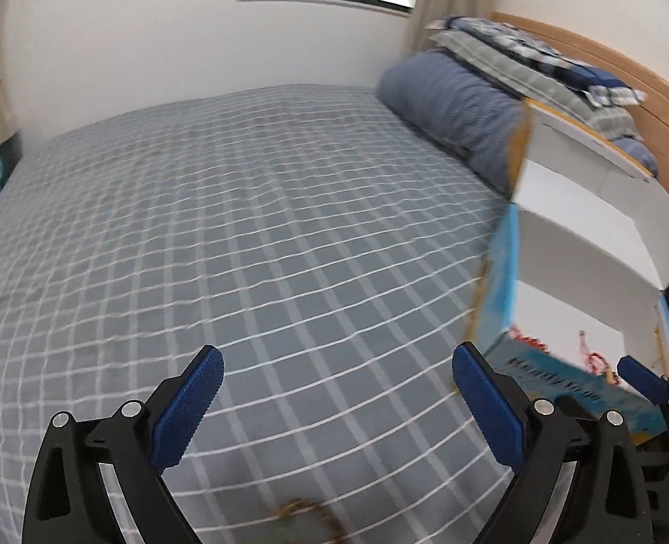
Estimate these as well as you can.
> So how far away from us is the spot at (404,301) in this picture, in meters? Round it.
0.35 m
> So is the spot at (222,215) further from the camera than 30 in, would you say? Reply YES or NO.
NO
